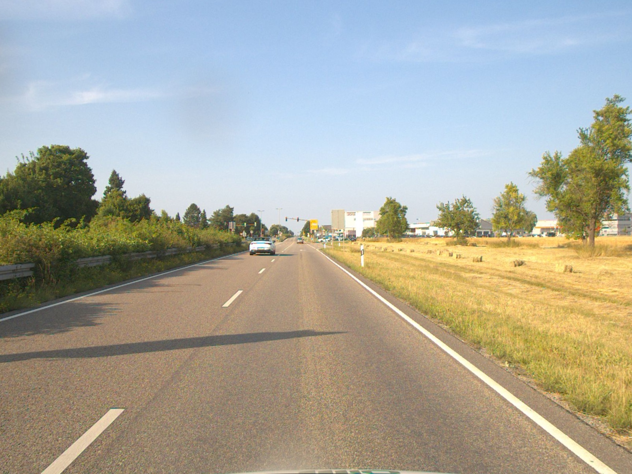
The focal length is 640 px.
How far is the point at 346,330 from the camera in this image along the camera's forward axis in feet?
33.7

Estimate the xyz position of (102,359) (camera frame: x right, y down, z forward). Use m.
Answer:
(-2.59, 1.42, 7.75)

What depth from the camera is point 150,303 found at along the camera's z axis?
45.9ft

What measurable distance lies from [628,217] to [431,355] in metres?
37.7

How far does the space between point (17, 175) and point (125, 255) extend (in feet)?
146

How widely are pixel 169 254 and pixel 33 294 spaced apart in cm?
1717

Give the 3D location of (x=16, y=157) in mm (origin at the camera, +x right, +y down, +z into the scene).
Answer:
(-30854, -7826, 65682)

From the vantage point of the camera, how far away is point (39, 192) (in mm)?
61057

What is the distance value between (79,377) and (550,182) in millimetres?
41040

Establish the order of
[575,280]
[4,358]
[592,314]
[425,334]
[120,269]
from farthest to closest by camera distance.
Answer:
[575,280]
[120,269]
[592,314]
[425,334]
[4,358]

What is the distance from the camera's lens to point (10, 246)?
598 inches

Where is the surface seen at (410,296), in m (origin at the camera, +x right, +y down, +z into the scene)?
(2.34, 1.40, 15.86)

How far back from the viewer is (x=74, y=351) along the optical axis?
8209mm

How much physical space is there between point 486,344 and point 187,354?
433 centimetres

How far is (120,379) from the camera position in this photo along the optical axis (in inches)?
261

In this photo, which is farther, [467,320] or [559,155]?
[559,155]

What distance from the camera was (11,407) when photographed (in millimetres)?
5588

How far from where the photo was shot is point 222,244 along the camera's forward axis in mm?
50776

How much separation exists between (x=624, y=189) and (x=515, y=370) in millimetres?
36470

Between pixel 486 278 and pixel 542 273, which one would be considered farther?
pixel 542 273

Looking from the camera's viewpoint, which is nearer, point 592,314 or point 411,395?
point 411,395

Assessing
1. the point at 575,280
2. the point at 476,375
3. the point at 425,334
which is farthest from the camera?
the point at 575,280

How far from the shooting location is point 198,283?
19.7 metres
